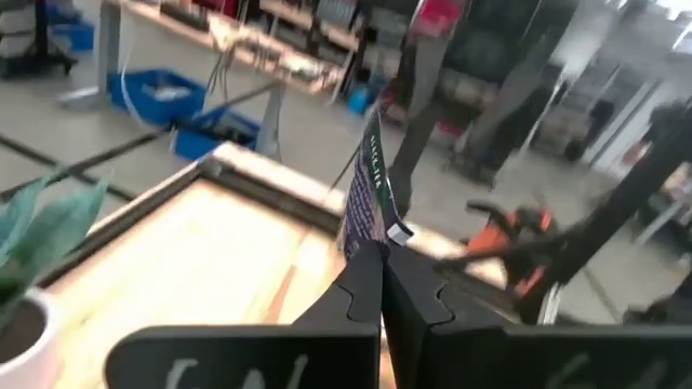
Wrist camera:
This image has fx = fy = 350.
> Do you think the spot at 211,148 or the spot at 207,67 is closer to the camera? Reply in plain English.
The spot at 211,148 sits closer.
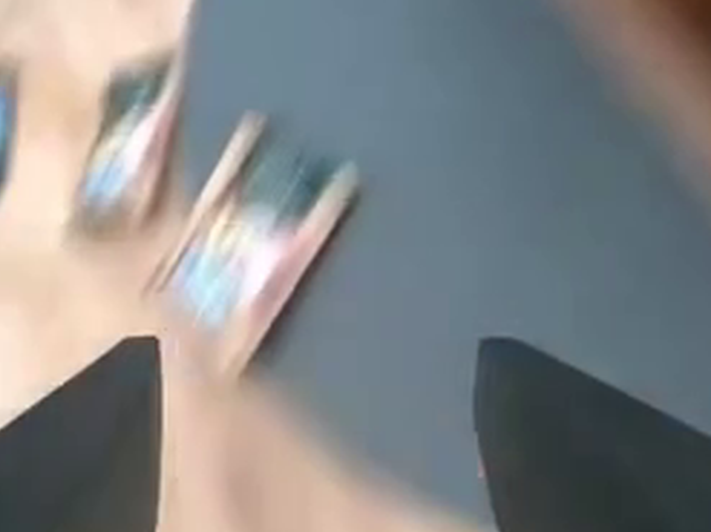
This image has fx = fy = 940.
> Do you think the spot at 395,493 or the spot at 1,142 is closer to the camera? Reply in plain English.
The spot at 395,493 sits closer.
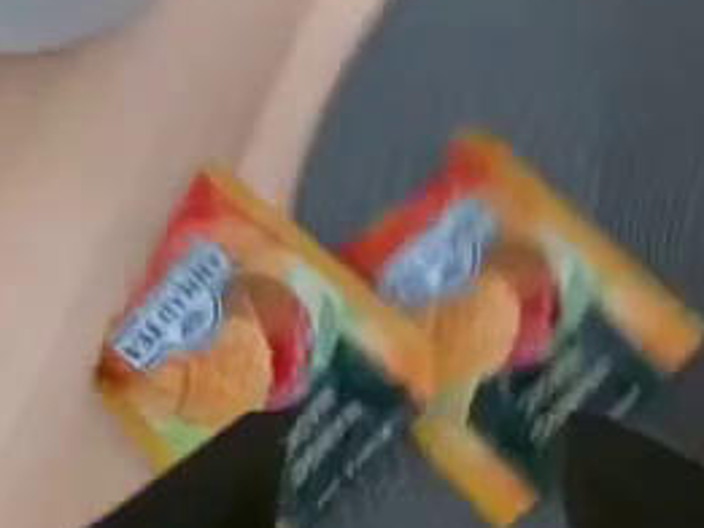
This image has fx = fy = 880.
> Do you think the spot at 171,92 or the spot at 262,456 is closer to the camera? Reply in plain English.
The spot at 262,456 sits closer.
